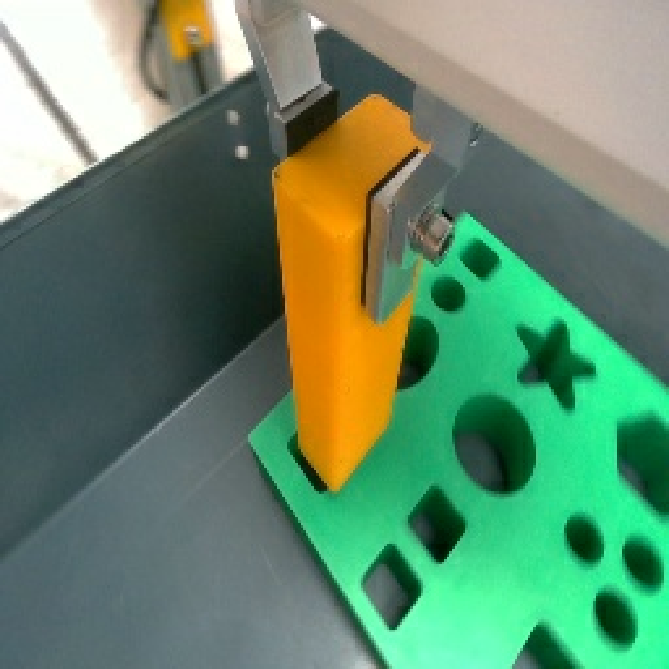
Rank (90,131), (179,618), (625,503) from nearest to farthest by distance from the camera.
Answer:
(625,503) → (179,618) → (90,131)

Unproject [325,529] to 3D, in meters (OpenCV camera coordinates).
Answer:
(-0.001, 0.087, 0.243)

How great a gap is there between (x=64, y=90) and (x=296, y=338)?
24.5 cm

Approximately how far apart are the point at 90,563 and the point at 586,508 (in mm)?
328

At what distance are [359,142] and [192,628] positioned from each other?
0.254 metres

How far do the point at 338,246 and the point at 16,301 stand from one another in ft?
0.703

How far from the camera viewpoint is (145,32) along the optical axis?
0.873 feet

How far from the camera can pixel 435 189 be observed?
113mm

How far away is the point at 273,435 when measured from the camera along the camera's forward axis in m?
0.268

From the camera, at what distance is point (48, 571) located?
0.921ft

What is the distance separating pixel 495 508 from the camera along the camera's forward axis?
0.807 feet

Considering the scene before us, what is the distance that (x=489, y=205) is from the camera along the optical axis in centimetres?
38.1

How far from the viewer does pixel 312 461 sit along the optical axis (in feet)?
0.784

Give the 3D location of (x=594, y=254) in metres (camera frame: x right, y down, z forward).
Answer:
(0.221, -0.049, 0.333)

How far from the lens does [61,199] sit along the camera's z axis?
0.756 feet

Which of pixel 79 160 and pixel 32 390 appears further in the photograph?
pixel 79 160

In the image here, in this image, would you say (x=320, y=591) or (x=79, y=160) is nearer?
(x=320, y=591)

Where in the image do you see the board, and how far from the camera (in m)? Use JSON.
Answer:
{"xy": [521, 500], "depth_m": 0.247}
